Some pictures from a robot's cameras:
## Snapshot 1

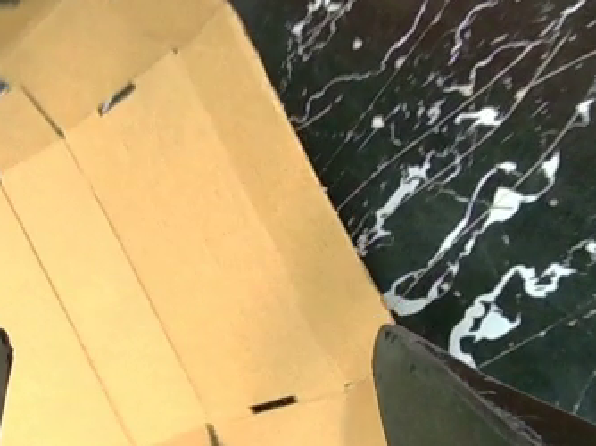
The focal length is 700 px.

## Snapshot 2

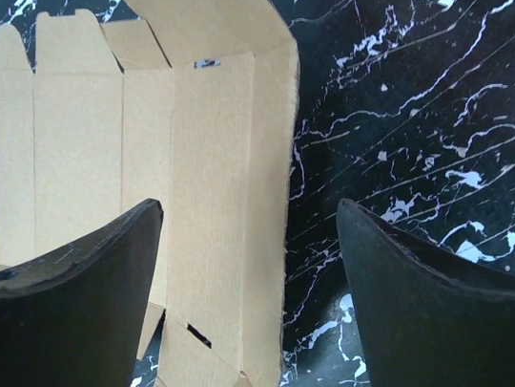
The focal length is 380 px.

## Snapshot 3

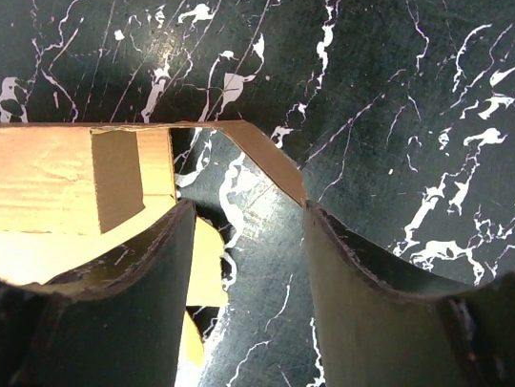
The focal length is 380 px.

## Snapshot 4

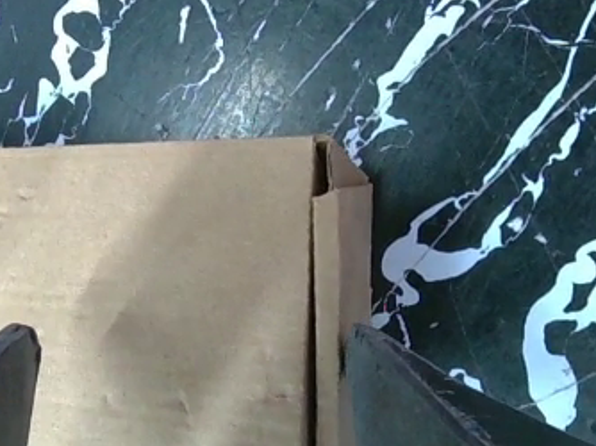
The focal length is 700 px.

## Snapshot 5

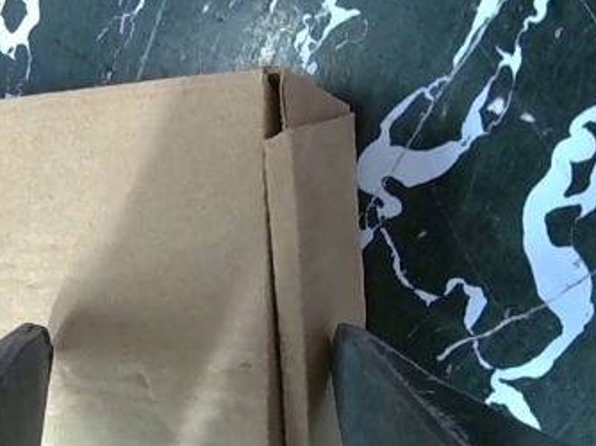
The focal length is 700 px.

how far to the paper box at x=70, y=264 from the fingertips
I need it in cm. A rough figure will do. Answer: roughly 3 centimetres
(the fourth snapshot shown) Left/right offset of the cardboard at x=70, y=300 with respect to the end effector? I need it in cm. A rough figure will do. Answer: Roughly 3 centimetres to the left.
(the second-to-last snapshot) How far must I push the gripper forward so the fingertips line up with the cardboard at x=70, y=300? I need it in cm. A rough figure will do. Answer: Around 2 centimetres to go.
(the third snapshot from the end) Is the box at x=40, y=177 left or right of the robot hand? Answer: Left, no doubt.
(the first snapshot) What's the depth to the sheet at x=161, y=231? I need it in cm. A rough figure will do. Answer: Roughly 37 centimetres from the viewpoint.
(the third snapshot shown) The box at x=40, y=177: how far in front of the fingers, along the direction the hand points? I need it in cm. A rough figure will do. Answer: Something like 2 centimetres.
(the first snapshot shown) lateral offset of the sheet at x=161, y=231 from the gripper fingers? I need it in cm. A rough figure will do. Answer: I'd say 2 centimetres to the left.
